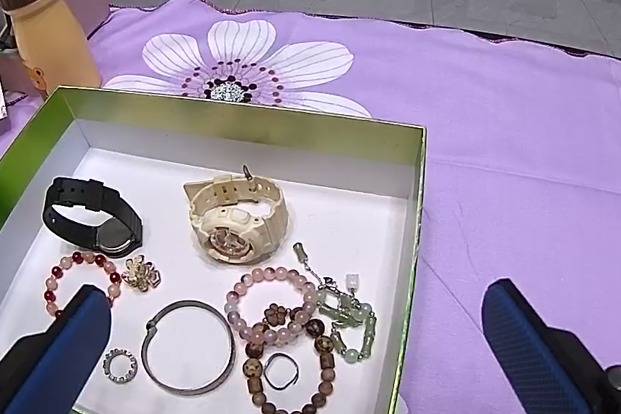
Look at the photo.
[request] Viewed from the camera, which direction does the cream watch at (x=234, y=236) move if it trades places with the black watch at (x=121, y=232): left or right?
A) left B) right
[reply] A)
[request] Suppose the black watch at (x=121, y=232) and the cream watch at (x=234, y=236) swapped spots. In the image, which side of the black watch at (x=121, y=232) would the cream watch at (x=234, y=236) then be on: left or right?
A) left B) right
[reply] A)
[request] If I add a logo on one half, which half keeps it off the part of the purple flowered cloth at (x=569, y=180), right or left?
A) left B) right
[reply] A)
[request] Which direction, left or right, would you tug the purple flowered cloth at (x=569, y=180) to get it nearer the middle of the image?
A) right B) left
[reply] B)
